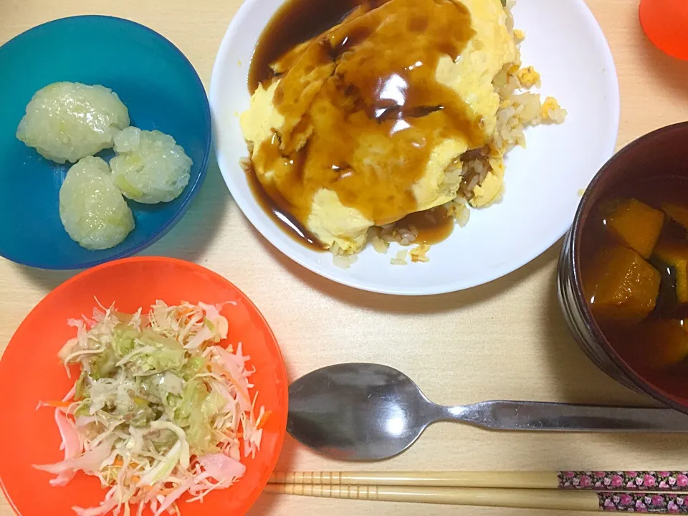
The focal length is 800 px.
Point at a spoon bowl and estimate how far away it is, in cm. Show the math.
Position in the image: (358, 411)
Edge pixels: (289, 409), (437, 415)
Size in pixels = √((437 − 289)² + (415 − 409)²) = 148 px
Real size ≈ 6.5 cm
Depth = focal length × real size / size in pixels = 800 × 6.5 / 148 = 35.1 cm
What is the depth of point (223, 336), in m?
0.347
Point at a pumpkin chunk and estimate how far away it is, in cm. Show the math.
Position in the image: (621, 286)
Edge pixels: (601, 251), (641, 320)
Size in pixels = √((641 − 601)² + (320 − 251)²) = 80 px
Real size ≈ 3.1 cm
Depth = focal length × real size / size in pixels = 800 × 3.1 / 80 = 31.0 cm
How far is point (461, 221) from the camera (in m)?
0.369
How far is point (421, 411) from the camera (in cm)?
35.2
